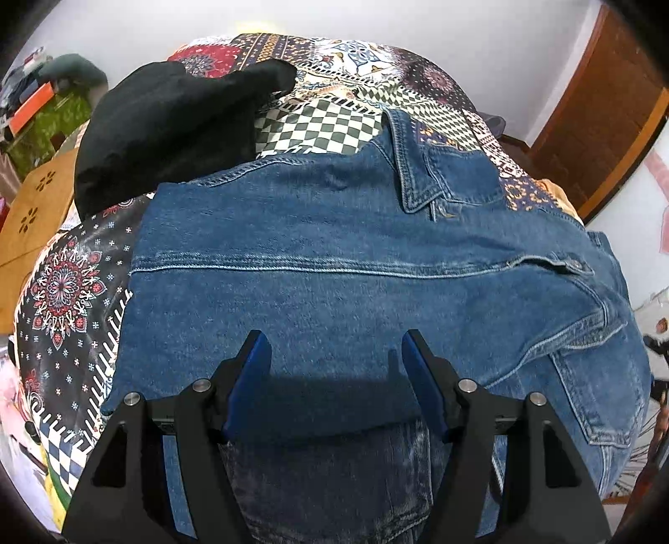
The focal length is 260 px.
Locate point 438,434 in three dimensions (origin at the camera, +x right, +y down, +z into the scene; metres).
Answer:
(0.032, 0.051, 0.063)

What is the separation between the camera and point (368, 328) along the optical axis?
0.152m

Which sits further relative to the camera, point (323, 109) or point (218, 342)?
point (323, 109)

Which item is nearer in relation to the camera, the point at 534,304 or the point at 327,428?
the point at 327,428

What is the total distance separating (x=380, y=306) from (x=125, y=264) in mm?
215

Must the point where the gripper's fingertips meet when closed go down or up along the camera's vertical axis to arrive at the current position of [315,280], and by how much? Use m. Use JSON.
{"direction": "up", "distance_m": 0.028}

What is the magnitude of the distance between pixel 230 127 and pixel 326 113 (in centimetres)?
11.4

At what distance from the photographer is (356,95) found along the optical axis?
0.986 feet

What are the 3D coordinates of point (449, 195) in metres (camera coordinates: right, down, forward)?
(0.124, -0.081, 0.250)

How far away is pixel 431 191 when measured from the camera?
9.12 inches

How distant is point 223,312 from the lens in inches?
5.46

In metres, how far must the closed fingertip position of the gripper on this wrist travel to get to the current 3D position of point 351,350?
0.018

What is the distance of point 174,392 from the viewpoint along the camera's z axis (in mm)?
109

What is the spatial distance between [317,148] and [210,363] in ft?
0.707

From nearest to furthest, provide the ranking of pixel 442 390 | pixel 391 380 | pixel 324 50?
pixel 442 390 → pixel 391 380 → pixel 324 50

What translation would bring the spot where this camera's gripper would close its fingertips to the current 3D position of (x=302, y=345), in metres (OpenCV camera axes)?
(-0.017, 0.007, 0.006)

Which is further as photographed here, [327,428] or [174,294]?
[174,294]

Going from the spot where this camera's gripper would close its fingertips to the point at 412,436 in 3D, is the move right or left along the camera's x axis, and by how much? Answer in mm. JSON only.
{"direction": "right", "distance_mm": 44}

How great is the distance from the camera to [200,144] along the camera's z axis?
0.656 ft

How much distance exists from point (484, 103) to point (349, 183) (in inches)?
70.42

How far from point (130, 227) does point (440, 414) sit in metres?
0.273

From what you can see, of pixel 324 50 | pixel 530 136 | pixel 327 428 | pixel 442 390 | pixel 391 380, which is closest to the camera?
pixel 442 390

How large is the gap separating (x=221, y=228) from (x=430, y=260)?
0.535 feet

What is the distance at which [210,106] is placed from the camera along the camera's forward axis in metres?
0.173

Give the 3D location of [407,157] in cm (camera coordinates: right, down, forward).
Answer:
(6.9, -10.6, 21.9)

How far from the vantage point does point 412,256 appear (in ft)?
0.644

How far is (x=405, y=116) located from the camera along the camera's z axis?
0.217 m
